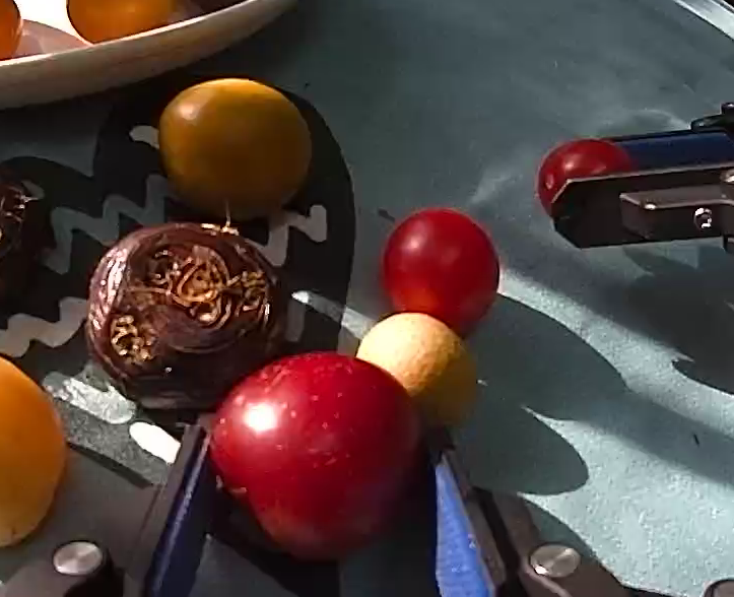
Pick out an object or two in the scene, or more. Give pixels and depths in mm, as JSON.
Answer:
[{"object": "table", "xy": [585, 19], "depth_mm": 285}, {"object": "large red fruit", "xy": [314, 451], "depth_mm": 102}, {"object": "yellow-green fruit", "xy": [234, 142], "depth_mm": 152}, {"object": "small tan fruit", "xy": [421, 363], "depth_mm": 132}, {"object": "red tomato", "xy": [443, 267], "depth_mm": 148}]

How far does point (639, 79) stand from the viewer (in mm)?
267

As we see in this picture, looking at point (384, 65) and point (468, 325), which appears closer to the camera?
point (468, 325)

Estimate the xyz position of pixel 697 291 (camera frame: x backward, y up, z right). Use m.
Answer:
(-0.192, 0.002, 0.113)

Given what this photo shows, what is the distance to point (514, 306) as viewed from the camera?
175 millimetres

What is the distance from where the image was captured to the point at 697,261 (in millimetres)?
200

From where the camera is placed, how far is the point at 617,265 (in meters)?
0.19

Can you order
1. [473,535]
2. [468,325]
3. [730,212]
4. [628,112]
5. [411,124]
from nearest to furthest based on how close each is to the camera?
[473,535], [730,212], [468,325], [411,124], [628,112]

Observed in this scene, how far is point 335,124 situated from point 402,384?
110mm

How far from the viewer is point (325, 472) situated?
0.334 feet

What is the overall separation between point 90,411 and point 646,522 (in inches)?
5.38

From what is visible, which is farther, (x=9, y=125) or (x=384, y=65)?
(x=384, y=65)

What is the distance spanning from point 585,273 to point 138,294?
0.13m

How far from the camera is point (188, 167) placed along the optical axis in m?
0.15

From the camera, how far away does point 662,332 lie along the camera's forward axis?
0.586ft

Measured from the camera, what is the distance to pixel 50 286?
0.485ft

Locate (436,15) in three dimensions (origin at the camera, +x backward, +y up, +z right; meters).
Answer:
(-0.265, 0.129, 0.034)

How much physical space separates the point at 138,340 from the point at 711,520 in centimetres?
14.9
